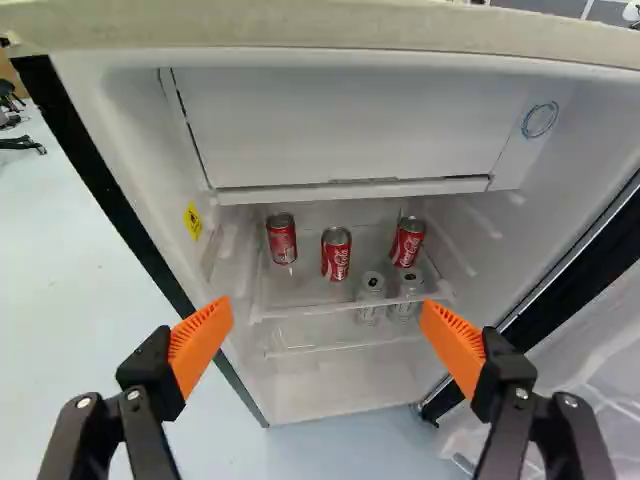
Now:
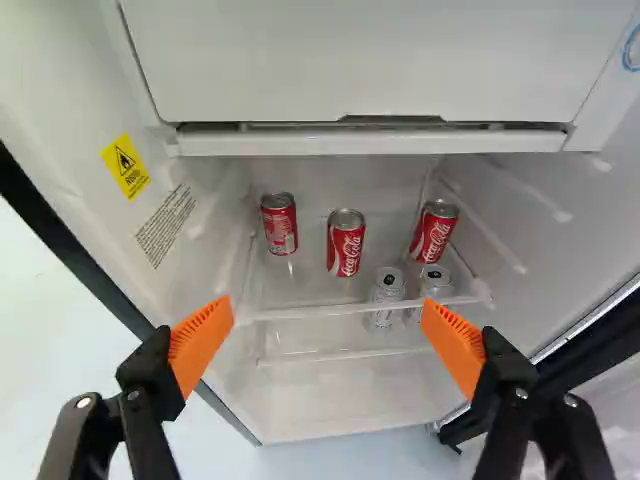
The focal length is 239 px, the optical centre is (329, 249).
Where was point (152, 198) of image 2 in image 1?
[204, 237]
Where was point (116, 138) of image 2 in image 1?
[188, 204]
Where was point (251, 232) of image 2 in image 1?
[257, 245]
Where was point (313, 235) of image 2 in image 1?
[309, 244]
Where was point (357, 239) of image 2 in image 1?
[345, 251]
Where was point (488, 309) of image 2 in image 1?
[452, 303]
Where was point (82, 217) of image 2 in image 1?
[175, 258]
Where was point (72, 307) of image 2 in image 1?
[88, 313]
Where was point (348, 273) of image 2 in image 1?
[339, 278]
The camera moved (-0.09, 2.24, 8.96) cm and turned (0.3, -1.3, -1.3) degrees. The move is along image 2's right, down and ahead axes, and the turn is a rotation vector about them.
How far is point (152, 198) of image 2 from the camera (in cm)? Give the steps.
In image 1: (204, 237)
Lens distortion: small
Corrected for the turn = (204, 237) rotated by (-0.3, 1.3, 1.3) degrees = (211, 236)
Disparity in x = 211 - 152 = 59 px
Pixels from centre = 211 - 329 = -118 px
Depth = (focal length * move right - pixels from centre * move ahead) / disparity = (239 * (-0.09) - (-118) * 8.96) / 59 = (-21.51 - (-1057.28)) / 59 = 1035.77 / 59 = 17.6 cm
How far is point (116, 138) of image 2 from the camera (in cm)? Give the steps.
In image 1: (188, 204)
Lens distortion: small
Corrected for the turn = (188, 204) rotated by (-0.3, 1.3, 1.3) degrees = (196, 203)
Disparity in x = 196 - 116 = 80 px
Pixels from centre = 196 - 329 = -133 px
Depth = (focal length * move right - pixels from centre * move ahead) / disparity = (239 * (-0.09) - (-133) * 8.96) / 80 = (-21.51 - (-1191.68)) / 80 = 1170.17 / 80 = 14.6 cm
